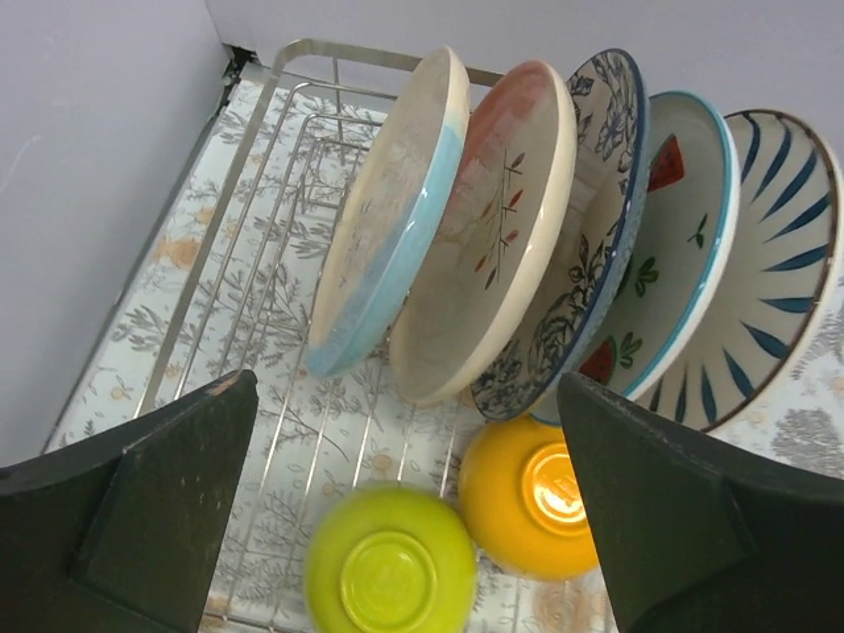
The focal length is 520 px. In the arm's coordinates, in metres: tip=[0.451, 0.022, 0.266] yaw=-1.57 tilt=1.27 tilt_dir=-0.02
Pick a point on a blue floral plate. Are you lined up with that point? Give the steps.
Blue floral plate: pixel (582, 280)
Spot straight below the gripper: (388, 475)
Error right in the image: about 0.093 m
Error up in the image: about 0.078 m
Image right, in the arm's axes = (cos(yaw), sin(yaw)) = (cos(-1.57), sin(-1.57)) = (0.001, -1.000)
Image up, in the arm's axes = (-sin(yaw), cos(yaw)) = (1.000, 0.001)
Move = error right * image right + error up * image up = 0.093 * (0.001, -1.000) + 0.078 * (1.000, 0.001) = (0.078, -0.093) m
Target = tip + move = (0.451, 0.022) + (0.078, -0.093) = (0.529, -0.071) m
Length of the move = sqrt(0.078^2 + (-0.093)^2) = 0.121 m
Lined up (within 0.02 m)? 0.121 >= 0.02, so no
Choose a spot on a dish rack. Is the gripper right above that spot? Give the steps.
Dish rack: pixel (247, 253)
Spot straight below the gripper: (388, 475)
Error right in the image: about -0.121 m
Error up in the image: about 0.177 m
Image right, in the arm's axes = (cos(yaw), sin(yaw)) = (cos(-1.57), sin(-1.57)) = (0.001, -1.000)
Image up, in the arm's axes = (-sin(yaw), cos(yaw)) = (1.000, 0.001)
Move = error right * image right + error up * image up = -0.121 * (0.001, -1.000) + 0.177 * (1.000, 0.001) = (0.177, 0.121) m
Target = tip + move = (0.451, 0.022) + (0.177, 0.121) = (0.628, 0.143) m
Length of the move = sqrt(0.177^2 + 0.121^2) = 0.214 m
Lined up (within 0.02 m)? 0.214 >= 0.02, so no
